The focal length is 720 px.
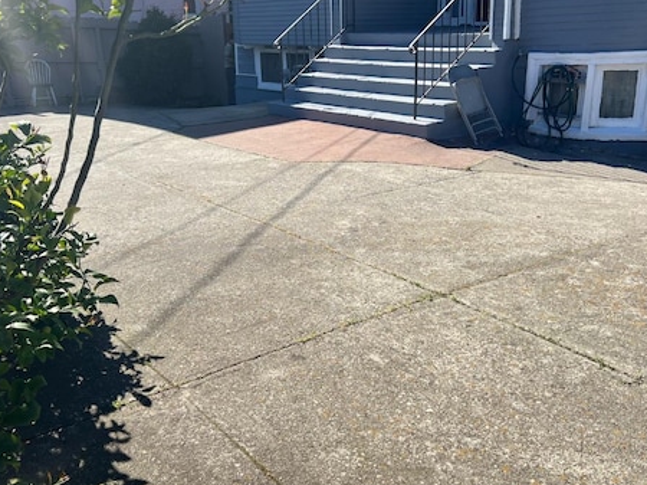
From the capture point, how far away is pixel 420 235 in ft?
17.9

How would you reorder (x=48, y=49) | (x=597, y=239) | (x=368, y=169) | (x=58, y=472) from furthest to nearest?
(x=368, y=169) > (x=597, y=239) > (x=48, y=49) > (x=58, y=472)

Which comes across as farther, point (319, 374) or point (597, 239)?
point (597, 239)

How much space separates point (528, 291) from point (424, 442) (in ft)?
5.84

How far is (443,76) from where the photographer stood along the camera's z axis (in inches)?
367

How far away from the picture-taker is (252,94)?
1492cm

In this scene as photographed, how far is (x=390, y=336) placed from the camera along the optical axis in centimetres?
377

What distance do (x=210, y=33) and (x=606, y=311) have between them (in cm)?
1314

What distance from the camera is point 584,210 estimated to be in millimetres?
6141

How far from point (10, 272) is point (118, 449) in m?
0.89

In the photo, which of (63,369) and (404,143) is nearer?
(63,369)

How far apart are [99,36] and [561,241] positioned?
41.6 feet

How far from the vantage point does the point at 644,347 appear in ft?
11.9

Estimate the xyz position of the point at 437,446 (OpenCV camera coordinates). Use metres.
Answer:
(0.45, 0.80, 2.82)

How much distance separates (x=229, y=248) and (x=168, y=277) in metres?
0.67

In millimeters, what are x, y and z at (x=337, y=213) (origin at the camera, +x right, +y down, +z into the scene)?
(116, -245, 6071)

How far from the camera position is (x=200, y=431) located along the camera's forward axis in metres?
2.94

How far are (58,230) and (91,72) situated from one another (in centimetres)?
1362

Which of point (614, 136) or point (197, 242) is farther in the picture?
point (614, 136)

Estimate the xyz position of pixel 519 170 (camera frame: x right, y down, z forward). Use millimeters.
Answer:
(2130, -781, 7757)

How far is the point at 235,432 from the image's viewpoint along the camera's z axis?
2928mm

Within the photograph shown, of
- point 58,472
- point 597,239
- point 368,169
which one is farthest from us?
point 368,169

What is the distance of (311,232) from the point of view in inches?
219
